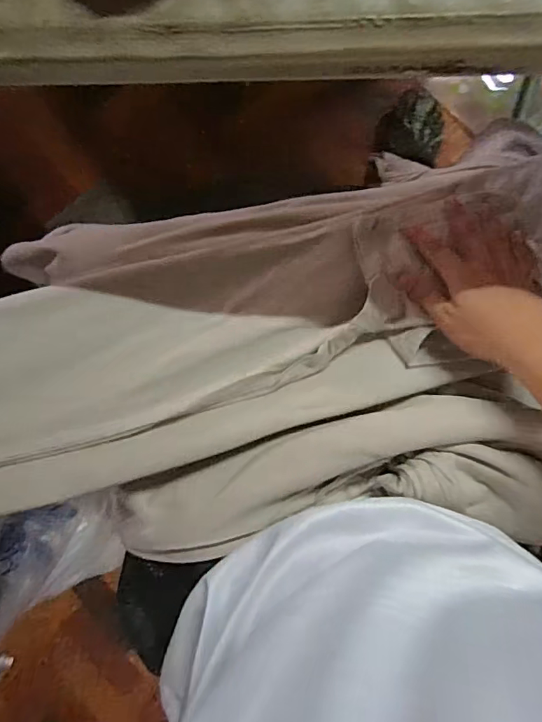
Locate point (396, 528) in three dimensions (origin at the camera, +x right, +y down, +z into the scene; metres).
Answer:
(0.088, 0.115, 0.367)

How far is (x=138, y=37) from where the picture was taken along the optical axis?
26.3cm

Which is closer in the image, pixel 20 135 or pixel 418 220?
pixel 418 220

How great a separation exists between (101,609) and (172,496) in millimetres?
1056

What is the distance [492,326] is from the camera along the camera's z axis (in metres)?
0.405

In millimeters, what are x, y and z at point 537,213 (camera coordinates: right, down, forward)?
(260, -148, 476)

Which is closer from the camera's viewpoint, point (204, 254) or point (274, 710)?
point (274, 710)

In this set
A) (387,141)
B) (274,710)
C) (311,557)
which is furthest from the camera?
(387,141)

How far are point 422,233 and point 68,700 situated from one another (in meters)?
1.363

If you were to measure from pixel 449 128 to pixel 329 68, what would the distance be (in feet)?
2.690

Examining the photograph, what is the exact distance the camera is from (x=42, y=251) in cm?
45.9

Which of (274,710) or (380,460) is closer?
(274,710)

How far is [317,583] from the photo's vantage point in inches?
13.56

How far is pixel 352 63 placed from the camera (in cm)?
28.1

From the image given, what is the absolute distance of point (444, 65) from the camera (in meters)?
0.283

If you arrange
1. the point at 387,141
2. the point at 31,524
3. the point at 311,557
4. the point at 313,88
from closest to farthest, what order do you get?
the point at 311,557 → the point at 31,524 → the point at 313,88 → the point at 387,141

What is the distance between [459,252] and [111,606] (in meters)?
1.255

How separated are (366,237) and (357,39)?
0.200m

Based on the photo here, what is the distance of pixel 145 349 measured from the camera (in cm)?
42.9

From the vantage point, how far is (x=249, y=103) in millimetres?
805

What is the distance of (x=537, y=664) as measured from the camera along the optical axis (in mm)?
256

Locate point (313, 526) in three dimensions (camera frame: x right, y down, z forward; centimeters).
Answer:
(3.0, 12.1, 38.5)

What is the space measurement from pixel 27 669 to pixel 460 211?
1363mm
